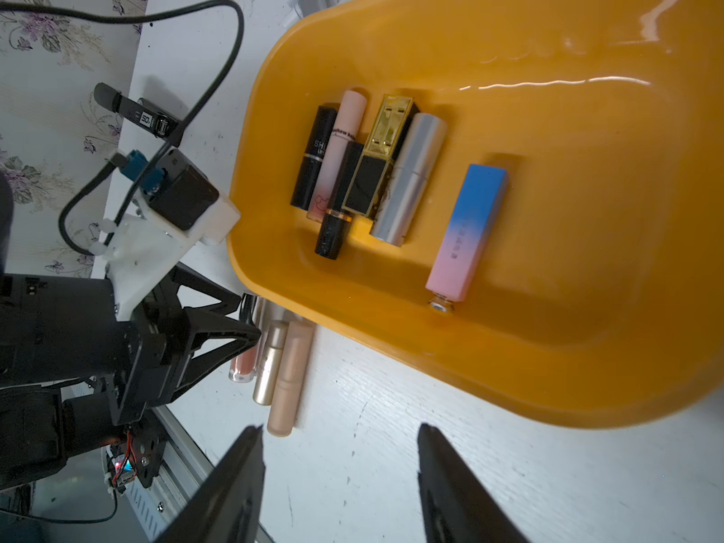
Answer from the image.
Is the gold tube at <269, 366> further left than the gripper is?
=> Yes
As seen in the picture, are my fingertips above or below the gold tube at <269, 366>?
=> Below
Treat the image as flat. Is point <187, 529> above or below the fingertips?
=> Below
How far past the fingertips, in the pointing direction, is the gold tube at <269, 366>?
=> 126 mm
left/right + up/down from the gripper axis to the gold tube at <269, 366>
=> Left: 55 mm; down: 89 mm
